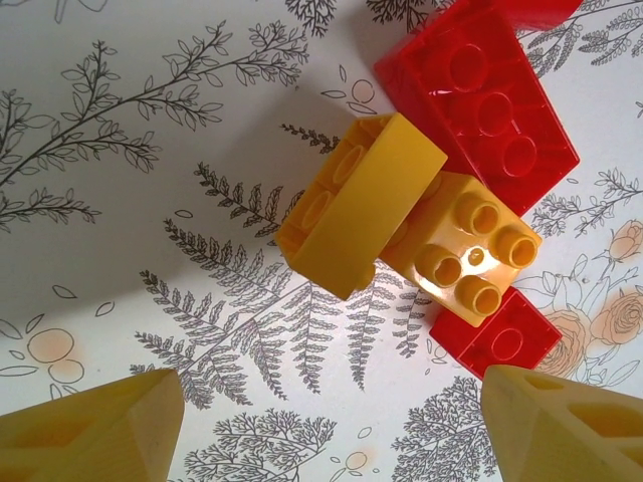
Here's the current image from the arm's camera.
In the camera image, which way should you not move to go from the tilted yellow brick @ 361,204 toward the square yellow brick @ 462,246, right or left?
(1) right
(2) left
Answer: (2) left
Which side of the tilted yellow brick @ 361,204, right or left as the camera sees it, would you poke so that it slides closer to the square yellow brick @ 462,246?
(1) right
(2) left
Answer: (2) left
